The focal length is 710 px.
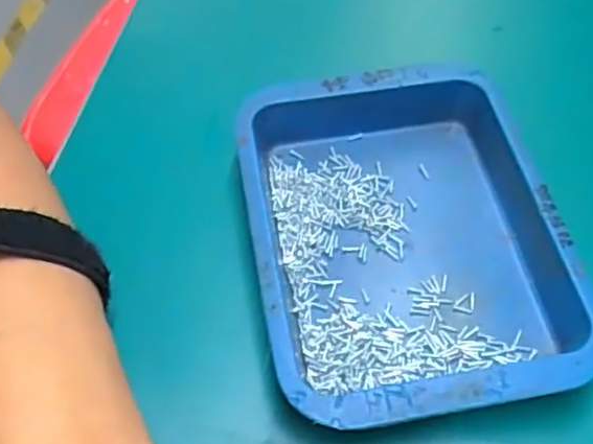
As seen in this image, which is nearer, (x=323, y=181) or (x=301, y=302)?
(x=301, y=302)

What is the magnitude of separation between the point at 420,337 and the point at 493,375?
3.7 cm

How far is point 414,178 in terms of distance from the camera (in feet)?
1.027

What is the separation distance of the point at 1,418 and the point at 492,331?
17.4 centimetres

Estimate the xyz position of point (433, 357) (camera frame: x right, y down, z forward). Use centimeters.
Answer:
(5.2, 5.1, 26.5)

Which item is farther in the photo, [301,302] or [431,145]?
[431,145]

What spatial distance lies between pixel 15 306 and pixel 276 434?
10.0 cm

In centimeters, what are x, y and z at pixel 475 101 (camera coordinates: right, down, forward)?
(8.1, -5.5, 31.9)

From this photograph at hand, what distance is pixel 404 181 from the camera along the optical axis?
0.312 metres

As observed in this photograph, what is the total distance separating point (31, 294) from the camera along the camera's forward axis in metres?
0.231

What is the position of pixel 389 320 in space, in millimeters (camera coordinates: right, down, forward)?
(36, 38, 273)

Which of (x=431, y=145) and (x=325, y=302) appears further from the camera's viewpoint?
(x=431, y=145)

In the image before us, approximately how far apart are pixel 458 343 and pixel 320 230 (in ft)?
0.238

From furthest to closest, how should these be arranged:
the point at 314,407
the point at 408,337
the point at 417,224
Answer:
the point at 417,224, the point at 408,337, the point at 314,407

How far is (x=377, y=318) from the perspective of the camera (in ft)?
0.892

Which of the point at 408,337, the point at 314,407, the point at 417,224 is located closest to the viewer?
the point at 314,407

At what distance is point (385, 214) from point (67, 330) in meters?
0.140

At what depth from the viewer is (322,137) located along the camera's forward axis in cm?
32.8

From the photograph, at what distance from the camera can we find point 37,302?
230 millimetres

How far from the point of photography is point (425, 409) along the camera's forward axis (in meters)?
0.235

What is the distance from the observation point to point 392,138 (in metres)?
0.327

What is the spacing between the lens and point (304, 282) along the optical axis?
0.282 metres
